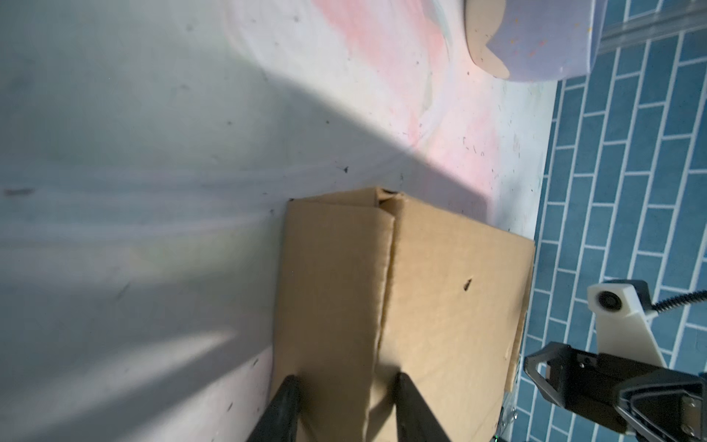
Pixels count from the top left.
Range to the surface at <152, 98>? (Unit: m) Depth: 0.069 m.
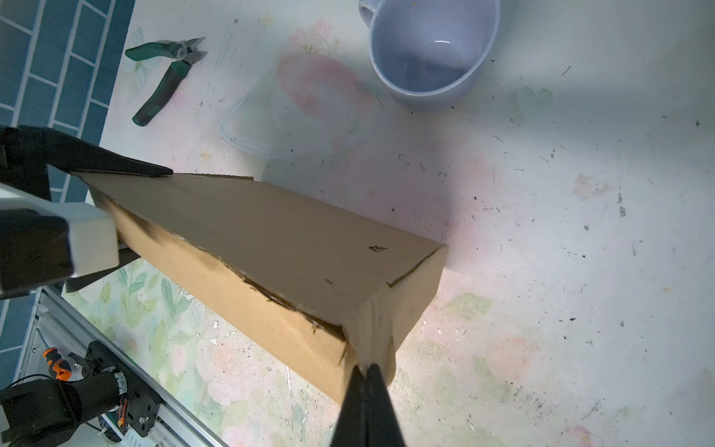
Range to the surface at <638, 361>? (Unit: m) Depth: 0.239 m.
